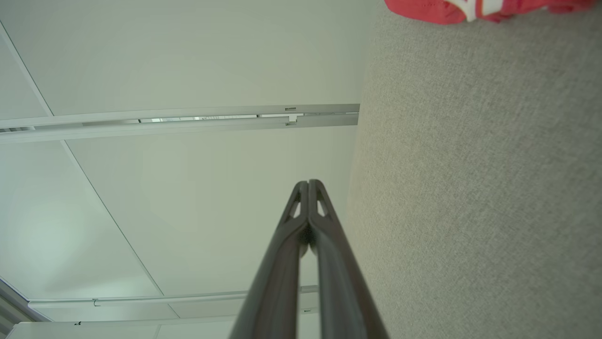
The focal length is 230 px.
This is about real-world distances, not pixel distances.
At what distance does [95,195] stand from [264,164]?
63.0 cm

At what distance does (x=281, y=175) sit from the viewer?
0.848 m

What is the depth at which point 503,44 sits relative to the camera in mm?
131

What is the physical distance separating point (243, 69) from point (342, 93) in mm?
304

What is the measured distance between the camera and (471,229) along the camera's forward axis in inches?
6.49

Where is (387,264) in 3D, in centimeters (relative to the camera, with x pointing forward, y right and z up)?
(30.2, 11.1, -12.4)

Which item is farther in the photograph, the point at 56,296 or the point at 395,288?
the point at 56,296

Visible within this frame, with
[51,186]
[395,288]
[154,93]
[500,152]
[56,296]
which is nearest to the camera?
[500,152]

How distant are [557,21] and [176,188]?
36.81 inches

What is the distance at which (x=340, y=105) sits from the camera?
0.743m

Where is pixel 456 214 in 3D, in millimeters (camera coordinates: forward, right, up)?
(177, 118, -35)

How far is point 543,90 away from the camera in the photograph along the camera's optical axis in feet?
0.370

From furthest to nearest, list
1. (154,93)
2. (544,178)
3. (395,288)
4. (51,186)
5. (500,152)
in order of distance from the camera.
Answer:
(51,186)
(154,93)
(395,288)
(500,152)
(544,178)

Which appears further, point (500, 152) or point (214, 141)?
point (214, 141)

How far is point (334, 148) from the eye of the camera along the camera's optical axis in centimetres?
82.5

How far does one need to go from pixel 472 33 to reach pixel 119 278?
1.477 meters

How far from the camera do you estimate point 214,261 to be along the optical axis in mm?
1049

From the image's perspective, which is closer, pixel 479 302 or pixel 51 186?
pixel 479 302

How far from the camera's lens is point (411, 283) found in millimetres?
247

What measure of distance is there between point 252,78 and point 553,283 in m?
0.706

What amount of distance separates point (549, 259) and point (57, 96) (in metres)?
1.047

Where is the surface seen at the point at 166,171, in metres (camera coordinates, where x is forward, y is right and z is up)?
(0.794, -0.465, -0.008)

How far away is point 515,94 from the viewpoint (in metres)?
0.127
